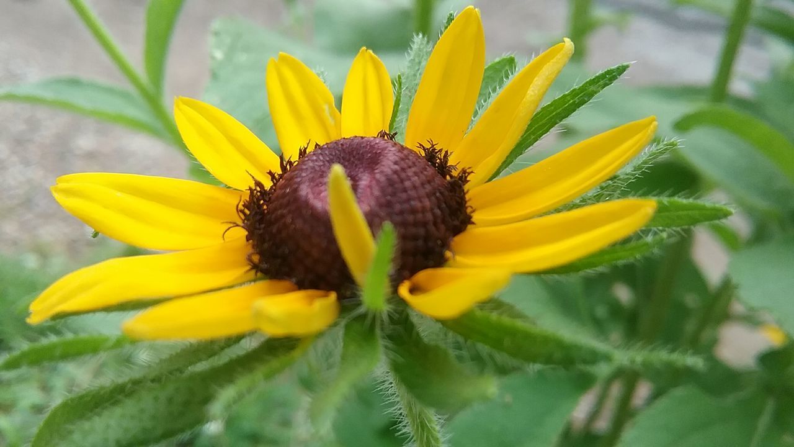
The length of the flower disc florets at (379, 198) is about 2.0 cm.
